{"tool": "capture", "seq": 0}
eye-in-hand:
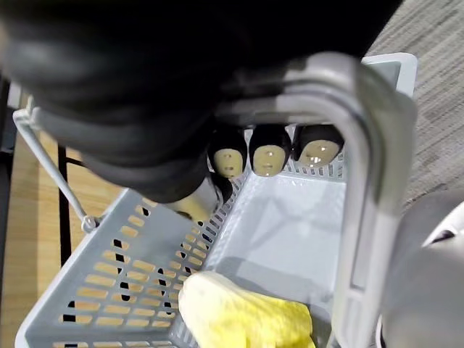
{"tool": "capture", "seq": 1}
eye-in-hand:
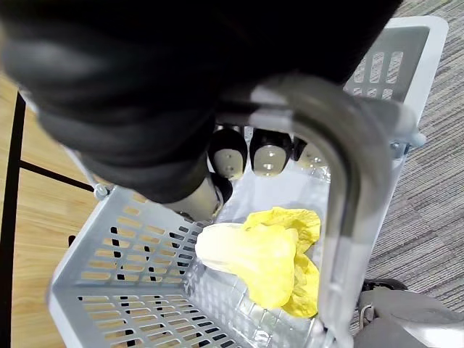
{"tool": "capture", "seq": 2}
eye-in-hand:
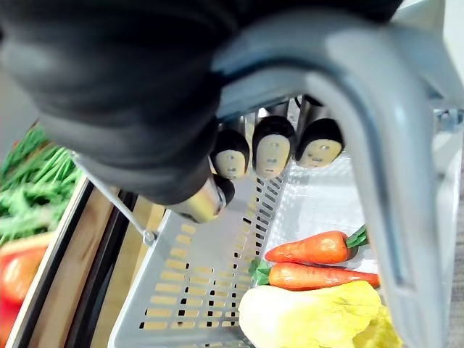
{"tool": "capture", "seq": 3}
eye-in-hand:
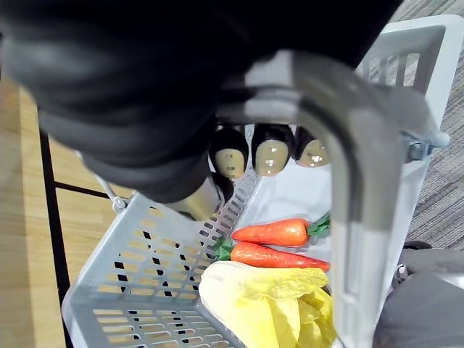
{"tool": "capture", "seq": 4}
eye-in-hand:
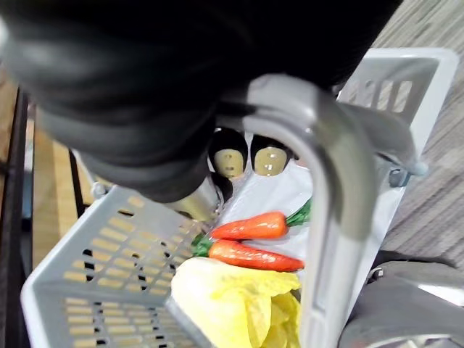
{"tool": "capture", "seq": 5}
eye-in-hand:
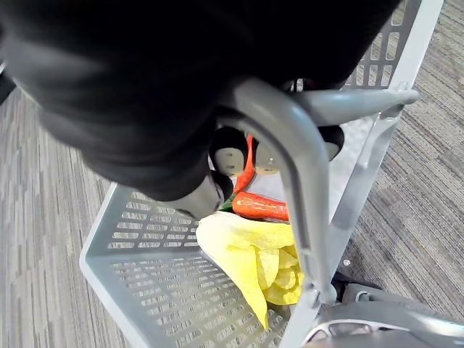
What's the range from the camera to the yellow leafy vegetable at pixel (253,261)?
30.7 cm
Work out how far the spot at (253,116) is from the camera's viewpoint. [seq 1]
6.3 cm
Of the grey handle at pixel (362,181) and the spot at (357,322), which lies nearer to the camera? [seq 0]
The grey handle at pixel (362,181)
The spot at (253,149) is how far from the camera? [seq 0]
8.7 cm
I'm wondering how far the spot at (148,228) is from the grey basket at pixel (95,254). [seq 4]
6.5 cm
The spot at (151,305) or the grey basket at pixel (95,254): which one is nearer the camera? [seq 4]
The grey basket at pixel (95,254)
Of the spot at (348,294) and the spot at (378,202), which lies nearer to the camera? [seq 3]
The spot at (378,202)
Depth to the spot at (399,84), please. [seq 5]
15.8 cm
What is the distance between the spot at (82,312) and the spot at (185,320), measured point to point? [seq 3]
13.0 cm
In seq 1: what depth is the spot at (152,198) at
7.9 cm
